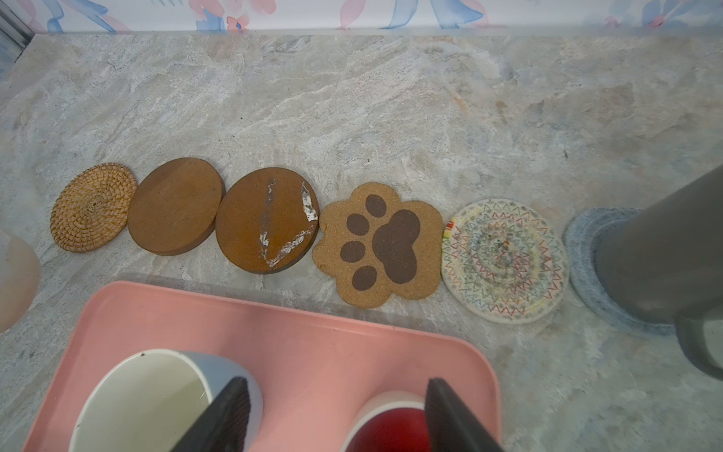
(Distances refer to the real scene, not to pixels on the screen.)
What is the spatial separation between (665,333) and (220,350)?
36.8 centimetres

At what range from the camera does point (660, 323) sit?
0.25 m

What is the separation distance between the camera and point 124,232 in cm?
32.0

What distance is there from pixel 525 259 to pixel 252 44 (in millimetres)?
432

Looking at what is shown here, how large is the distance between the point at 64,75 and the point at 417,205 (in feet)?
1.85

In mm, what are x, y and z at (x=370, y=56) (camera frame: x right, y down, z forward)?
(9, -208, 395)

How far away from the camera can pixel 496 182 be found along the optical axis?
0.32m

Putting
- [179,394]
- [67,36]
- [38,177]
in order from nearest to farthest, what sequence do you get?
[179,394], [38,177], [67,36]

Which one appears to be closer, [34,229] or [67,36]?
[34,229]

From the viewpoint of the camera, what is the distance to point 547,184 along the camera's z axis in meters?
0.31

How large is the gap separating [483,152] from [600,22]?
0.791 ft

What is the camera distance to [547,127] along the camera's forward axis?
337 mm

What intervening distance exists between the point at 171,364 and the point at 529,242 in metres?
0.30

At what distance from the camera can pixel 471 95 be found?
361 mm

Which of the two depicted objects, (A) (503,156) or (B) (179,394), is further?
(A) (503,156)

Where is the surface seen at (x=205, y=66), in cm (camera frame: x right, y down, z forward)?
(-22.5, -21.3, 41.1)

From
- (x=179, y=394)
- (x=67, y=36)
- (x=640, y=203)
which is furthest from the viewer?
(x=67, y=36)

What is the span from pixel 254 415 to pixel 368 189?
21.5cm

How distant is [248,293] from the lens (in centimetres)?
28.8

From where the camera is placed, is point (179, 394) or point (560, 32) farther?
point (560, 32)

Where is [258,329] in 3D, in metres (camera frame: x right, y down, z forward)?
(-0.097, 0.090, 0.271)

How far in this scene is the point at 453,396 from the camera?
0.275 feet

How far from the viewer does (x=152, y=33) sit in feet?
1.49
